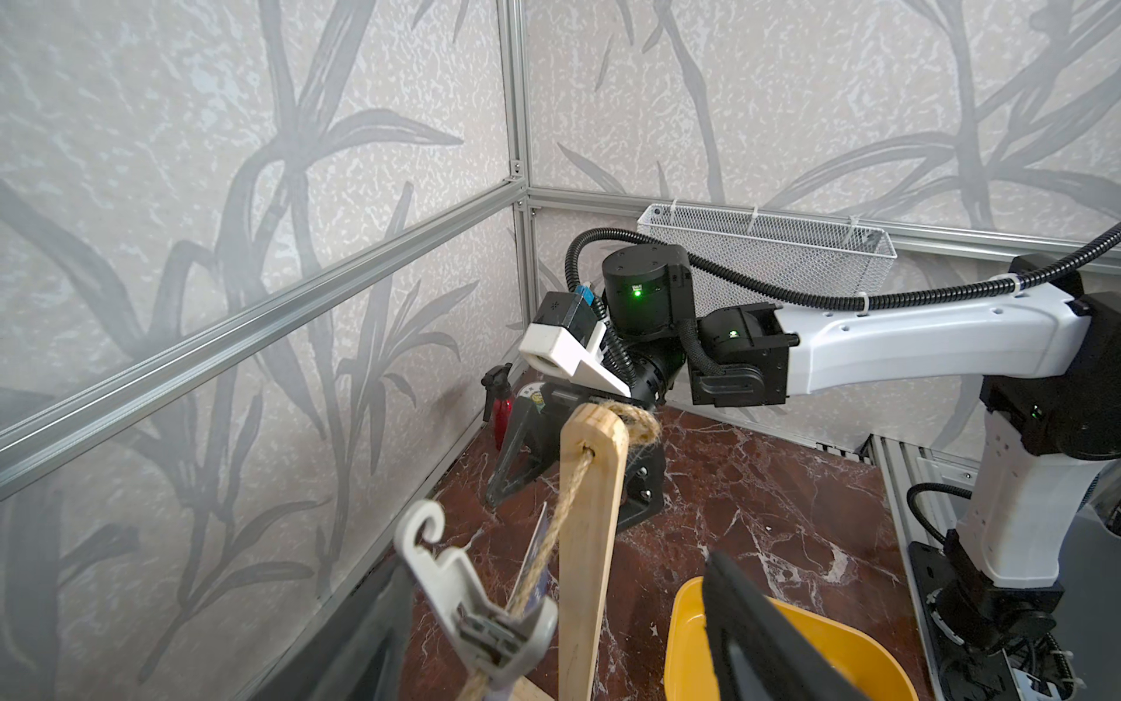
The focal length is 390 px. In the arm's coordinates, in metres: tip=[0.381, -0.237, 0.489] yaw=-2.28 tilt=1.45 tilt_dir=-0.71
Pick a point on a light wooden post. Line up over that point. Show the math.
Light wooden post: pixel (593, 427)
Where the gripper would land: (563, 626)
Gap right in the image ≈ 0.014 m
Gap up in the image ≈ 0.067 m
Image right, in the arm's axes = (cos(yaw), sin(yaw)) = (cos(-2.28), sin(-2.28)) = (-0.651, -0.759)
Image up, in the arm's axes = (-sin(yaw), cos(yaw)) = (0.759, -0.651)
Move = gap right · image right + gap up · image up = 0.014 · (-0.651, -0.759) + 0.067 · (0.759, -0.651) = (0.042, -0.054) m
Target = tip + move = (0.381, -0.237) + (0.042, -0.054) = (0.423, -0.291) m
Length of the move = √(0.042² + (-0.054)²) = 0.068 m
Already lined up (within 0.02 m)? 0.068 ≥ 0.02, so no
